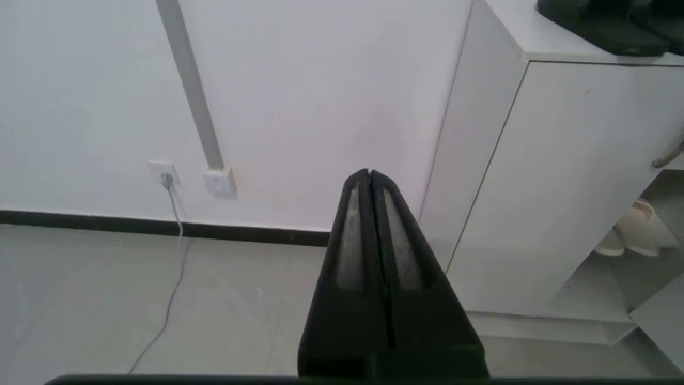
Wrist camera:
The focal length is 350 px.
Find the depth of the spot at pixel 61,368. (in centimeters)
The depth is 82.0 cm.

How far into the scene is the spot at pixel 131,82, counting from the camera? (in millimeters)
It's about 749 mm away.

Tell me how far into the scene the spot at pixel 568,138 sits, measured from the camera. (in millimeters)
I'd estimate 473 mm.

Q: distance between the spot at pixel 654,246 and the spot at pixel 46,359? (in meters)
1.354 m or so.

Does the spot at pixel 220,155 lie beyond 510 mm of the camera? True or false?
True.

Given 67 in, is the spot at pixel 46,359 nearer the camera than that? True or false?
True.

